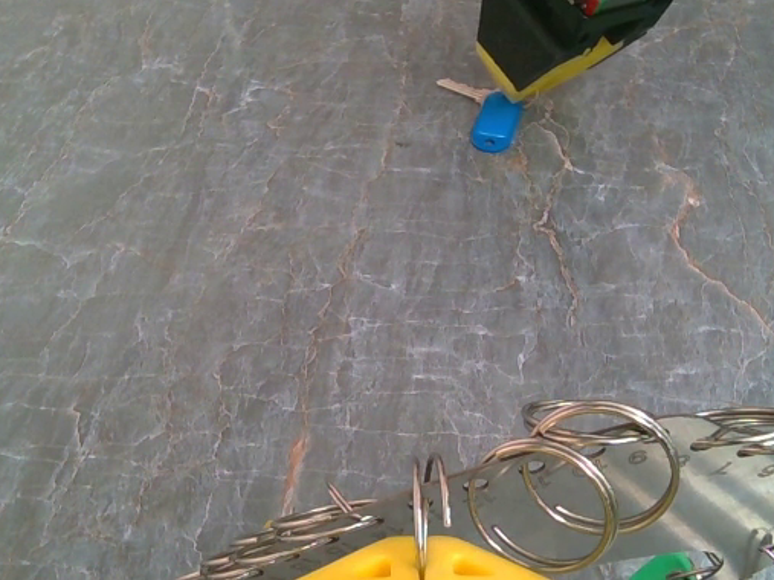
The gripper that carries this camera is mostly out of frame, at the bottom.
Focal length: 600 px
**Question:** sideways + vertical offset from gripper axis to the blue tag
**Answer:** 4 centimeters to the right, 4 centimeters up.

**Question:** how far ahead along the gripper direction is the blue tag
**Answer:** 27 centimeters.

